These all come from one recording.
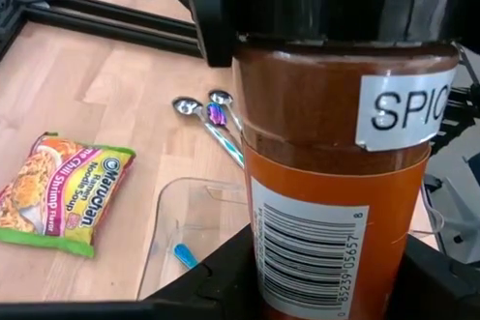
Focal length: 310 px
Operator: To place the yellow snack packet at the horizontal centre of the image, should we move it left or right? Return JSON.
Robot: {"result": "right"}
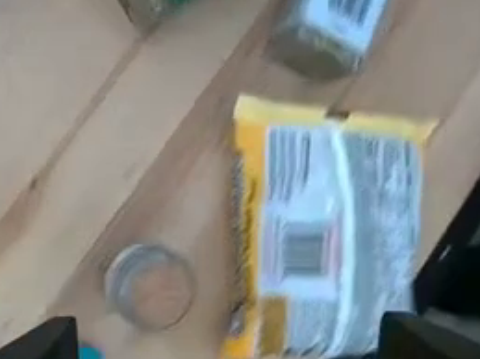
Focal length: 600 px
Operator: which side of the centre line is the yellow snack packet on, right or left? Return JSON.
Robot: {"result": "right"}
